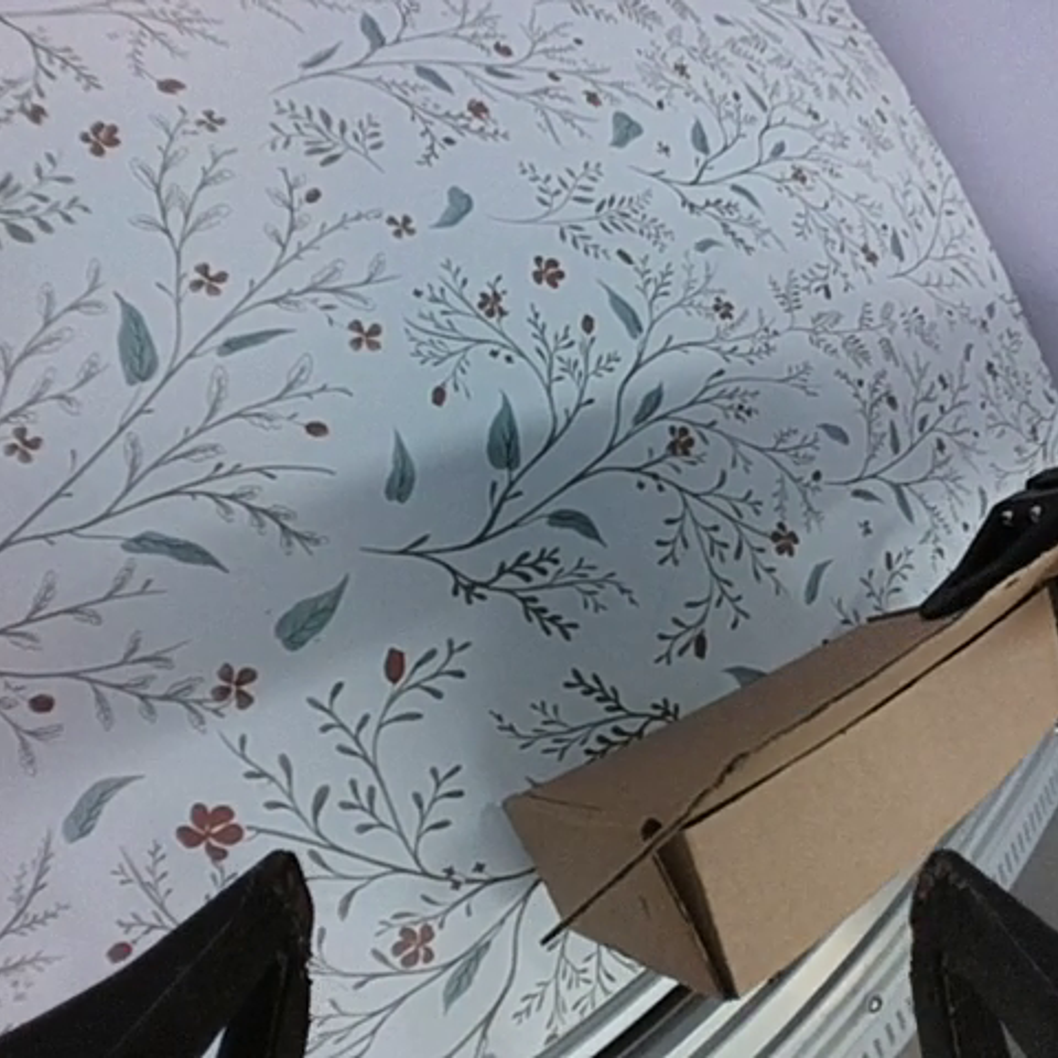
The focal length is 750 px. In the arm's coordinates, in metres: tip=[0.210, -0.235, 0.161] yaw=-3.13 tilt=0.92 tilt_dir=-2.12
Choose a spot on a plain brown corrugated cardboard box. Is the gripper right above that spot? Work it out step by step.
Plain brown corrugated cardboard box: at (708, 849)
Going straight down, the gripper lands at: (329, 804)
Gap right in the image ≈ 0.054 m
Gap up in the image ≈ -0.001 m
Image right, in the arm's axes = (cos(yaw), sin(yaw)) = (cos(-3.13), sin(-3.13)) = (-1.000, -0.012)
Image up, in the arm's axes = (-sin(yaw), cos(yaw)) = (0.012, -1.000)
Move = gap right * image right + gap up * image up = 0.054 * (-1.000, -0.012) + (-0.001) * (0.012, -1.000) = (-0.054, 0.000) m
Goal = tip + move = (0.210, -0.235) + (-0.054, 0.000) = (0.156, -0.235) m
Length of the move = sqrt((-0.054)^2 + 0.000^2) = 0.054 m
Lined up (within 0.02 m)? 0.054 >= 0.02, so no
